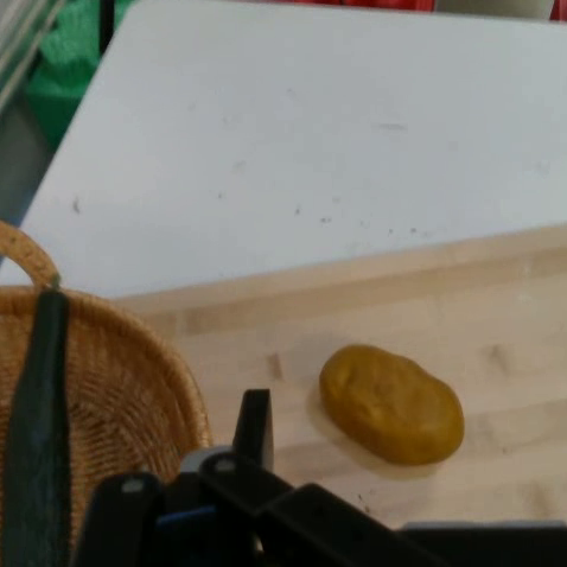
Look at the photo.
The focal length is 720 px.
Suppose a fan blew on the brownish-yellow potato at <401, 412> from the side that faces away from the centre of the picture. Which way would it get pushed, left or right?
left
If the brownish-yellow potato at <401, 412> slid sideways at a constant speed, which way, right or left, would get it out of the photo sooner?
right
